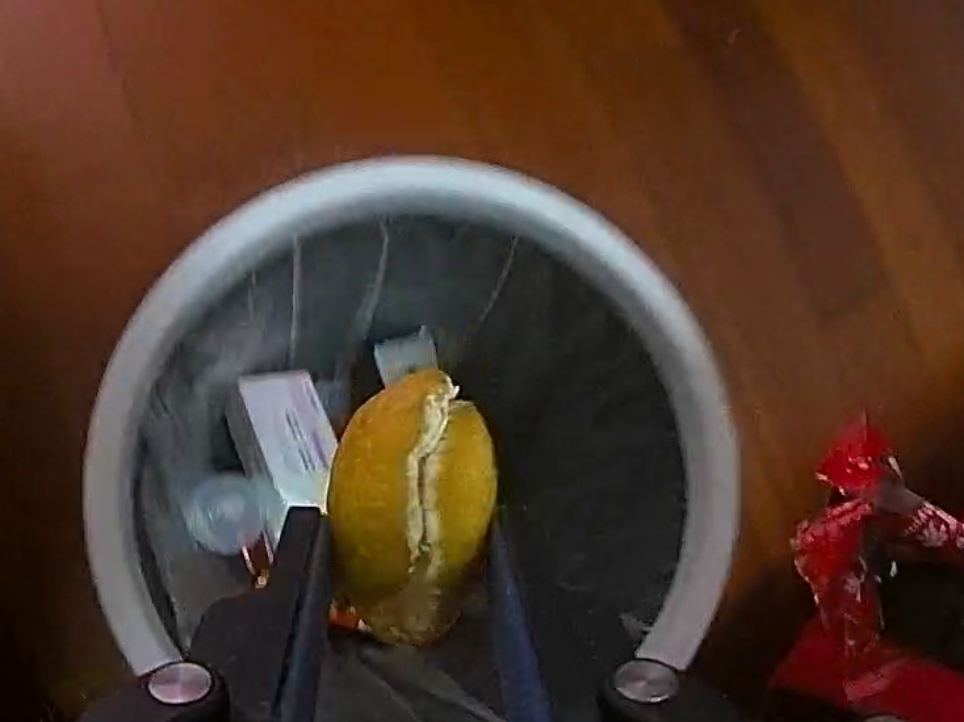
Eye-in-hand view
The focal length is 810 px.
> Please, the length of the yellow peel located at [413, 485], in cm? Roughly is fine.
4 centimetres
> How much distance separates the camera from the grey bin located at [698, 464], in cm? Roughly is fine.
31 centimetres
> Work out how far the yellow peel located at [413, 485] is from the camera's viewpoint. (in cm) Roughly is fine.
11 centimetres
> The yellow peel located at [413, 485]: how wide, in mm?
24 millimetres
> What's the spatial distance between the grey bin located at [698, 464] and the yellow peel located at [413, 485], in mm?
242 millimetres
